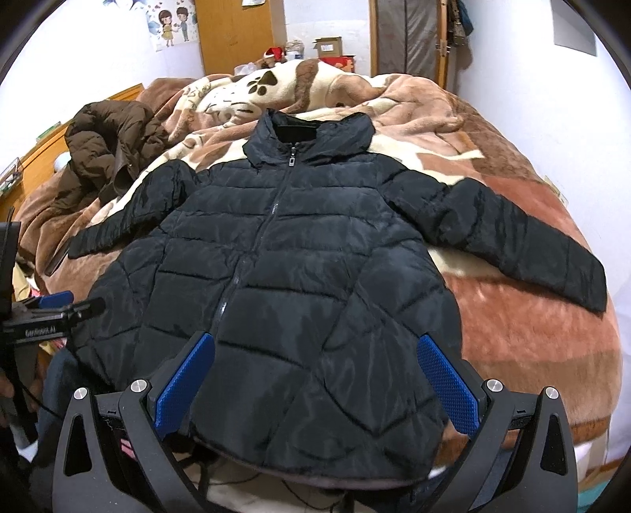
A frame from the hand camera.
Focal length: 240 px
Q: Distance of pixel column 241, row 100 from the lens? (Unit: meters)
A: Approximately 0.683 m.
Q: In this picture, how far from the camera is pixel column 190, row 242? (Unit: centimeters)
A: Its depth is about 34.3 cm.
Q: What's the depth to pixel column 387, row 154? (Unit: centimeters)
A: Approximately 53.0 cm.
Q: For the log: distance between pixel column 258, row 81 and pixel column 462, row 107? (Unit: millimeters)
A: approx 776 mm
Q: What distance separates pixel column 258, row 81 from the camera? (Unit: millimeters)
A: 666 mm.
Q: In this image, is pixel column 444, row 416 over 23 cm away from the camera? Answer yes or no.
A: No
